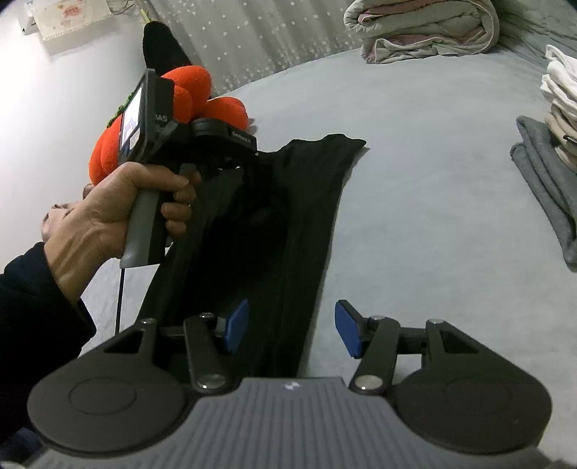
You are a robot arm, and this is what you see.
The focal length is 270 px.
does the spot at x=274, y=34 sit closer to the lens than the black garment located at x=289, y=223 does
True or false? False
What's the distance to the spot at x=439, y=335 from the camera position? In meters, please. Looks like 0.074 meters.
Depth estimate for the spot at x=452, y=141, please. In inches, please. It's about 11.2 inches away.
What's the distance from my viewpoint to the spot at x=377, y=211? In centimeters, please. The spot at x=377, y=211 sits about 26.2 centimeters away.
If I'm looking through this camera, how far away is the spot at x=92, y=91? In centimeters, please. 145.4 centimeters.
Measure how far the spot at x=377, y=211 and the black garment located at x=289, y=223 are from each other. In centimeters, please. Close to 10.0 centimeters.
